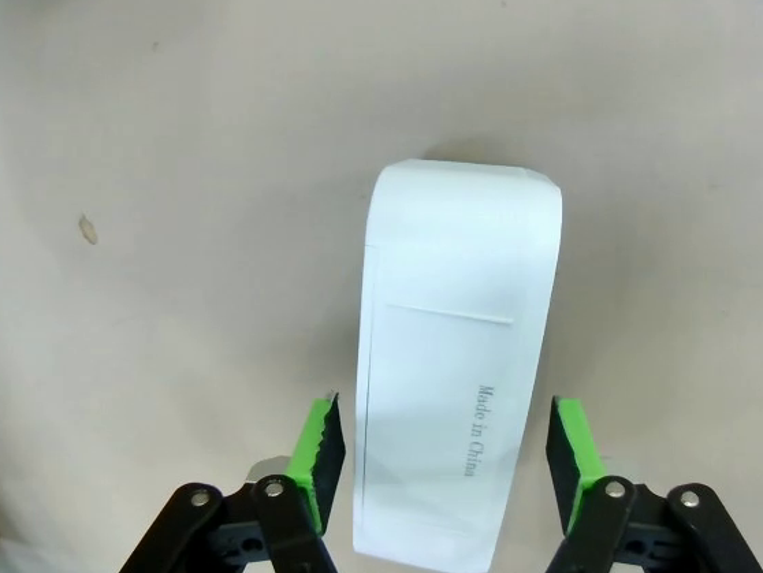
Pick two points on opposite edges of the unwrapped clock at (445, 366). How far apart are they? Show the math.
Actual span ≈ 4.6 cm
Edges: (357, 359), (536, 375)
Apparent span = √((536 - 357)² + (375 - 359)²) = 180 px
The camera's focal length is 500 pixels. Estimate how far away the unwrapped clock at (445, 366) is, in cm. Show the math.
Distance = focal length × actual span / apparent span = 500 × 4.6 / 180 = 12.8 cm
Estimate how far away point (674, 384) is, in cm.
18.9
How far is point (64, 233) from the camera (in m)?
0.215
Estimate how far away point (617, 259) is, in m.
0.179
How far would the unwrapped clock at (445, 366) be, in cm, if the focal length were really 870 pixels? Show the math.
Distance = focal length × actual span / apparent span = 870 × 4.6 / 180 = 22.2 cm
